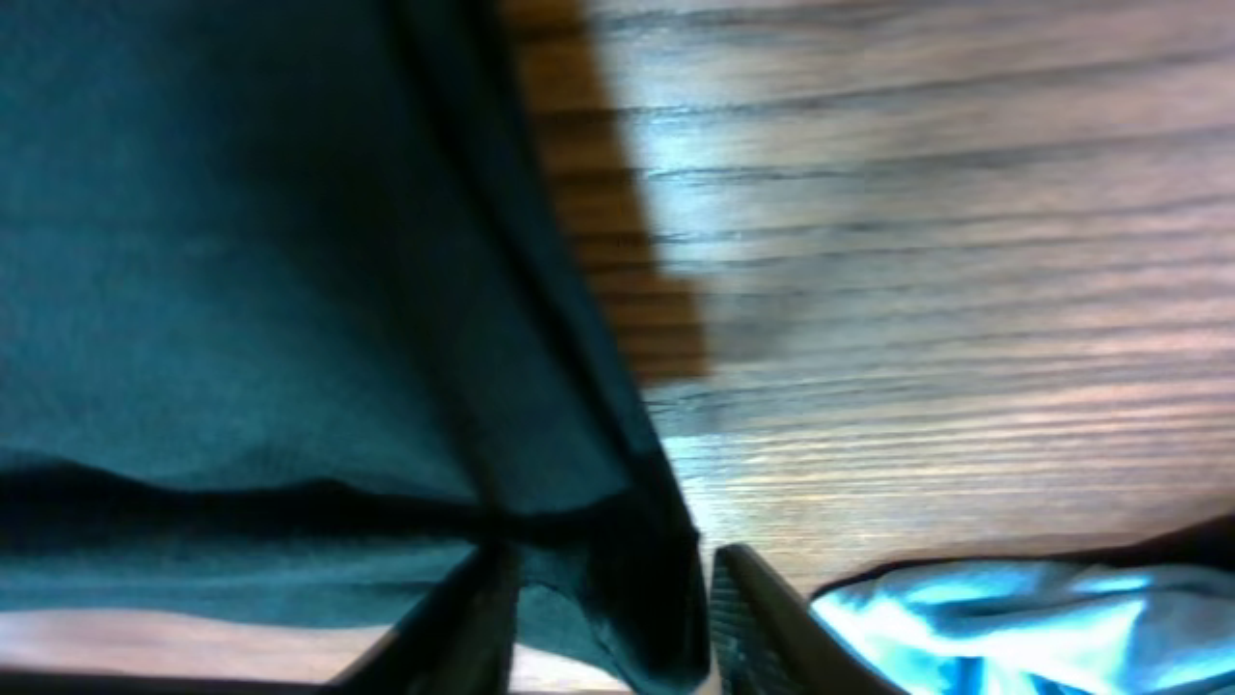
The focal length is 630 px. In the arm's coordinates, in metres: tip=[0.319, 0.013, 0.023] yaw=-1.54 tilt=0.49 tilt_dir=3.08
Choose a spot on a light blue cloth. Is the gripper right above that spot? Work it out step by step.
Light blue cloth: pixel (985, 626)
Going straight down, the gripper lands at: (616, 471)
Gap right in the picture: about 0.088 m
Gap up in the picture: about -0.061 m
Picture right, in the arm's axes = (cos(yaw), sin(yaw)) = (cos(-1.54), sin(-1.54)) = (0.031, -1.000)
Picture up, in the arm's axes = (-sin(yaw), cos(yaw)) = (1.000, 0.031)
Move = gap right * picture right + gap up * picture up = 0.088 * (0.031, -1.000) + (-0.061) * (1.000, 0.031) = (-0.058, -0.090) m
New position = tip + move = (0.319, 0.013) + (-0.058, -0.090) = (0.261, -0.077) m
Length of the move = sqrt((-0.058)^2 + (-0.090)^2) = 0.107 m
Lined up (within 0.02 m)? 0.107 >= 0.02, so no
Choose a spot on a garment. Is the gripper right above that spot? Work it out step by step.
Garment: pixel (319, 396)
Going straight down, the gripper lands at: (616, 471)
Gap right in the picture: about -0.044 m
Gap up in the picture: about 0.017 m
Picture right, in the arm's axes = (cos(yaw), sin(yaw)) = (cos(-1.54), sin(-1.54)) = (0.031, -1.000)
Picture up, in the arm's axes = (-sin(yaw), cos(yaw)) = (1.000, 0.031)
Move = gap right * picture right + gap up * picture up = -0.044 * (0.031, -1.000) + 0.017 * (1.000, 0.031) = (0.016, 0.045) m
New position = tip + move = (0.319, 0.013) + (0.016, 0.045) = (0.335, 0.058) m
Length of the move = sqrt(0.016^2 + 0.045^2) = 0.048 m
Lined up (within 0.02 m)? 0.048 >= 0.02, so no
